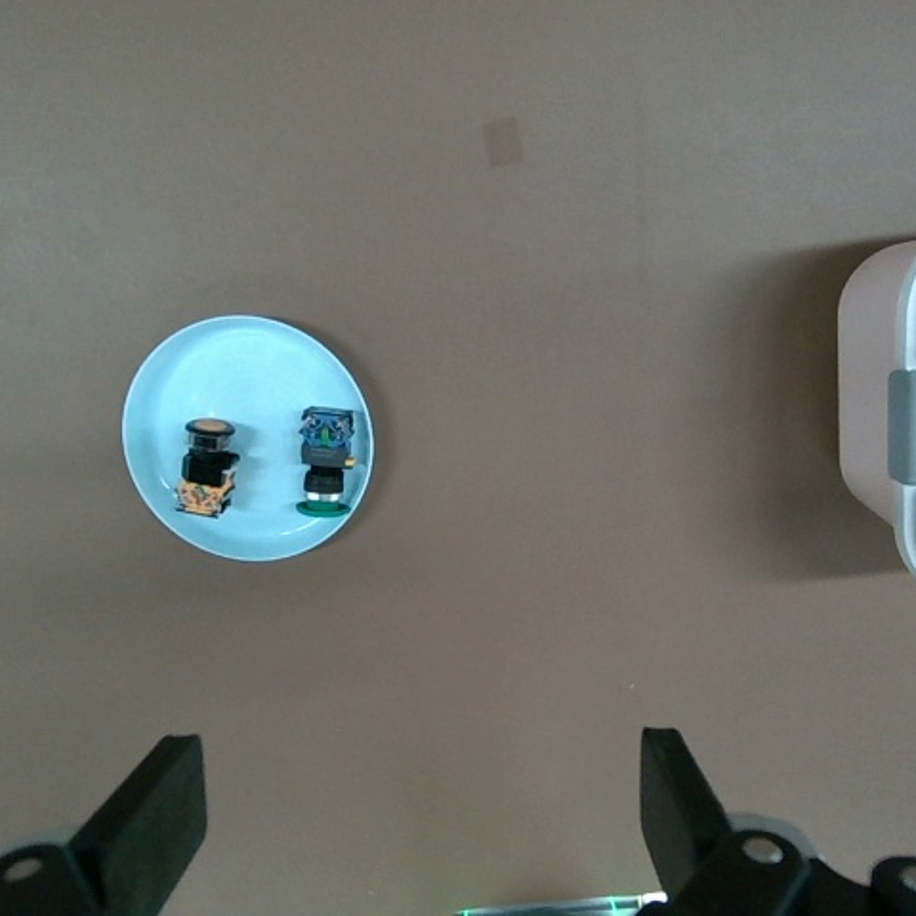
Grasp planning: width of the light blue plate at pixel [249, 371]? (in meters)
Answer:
The light blue plate at pixel [249, 371] measures 0.183 meters across.
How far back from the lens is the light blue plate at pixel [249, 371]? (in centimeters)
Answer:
The range from the camera to the light blue plate at pixel [249, 371] is 54.6 centimeters.
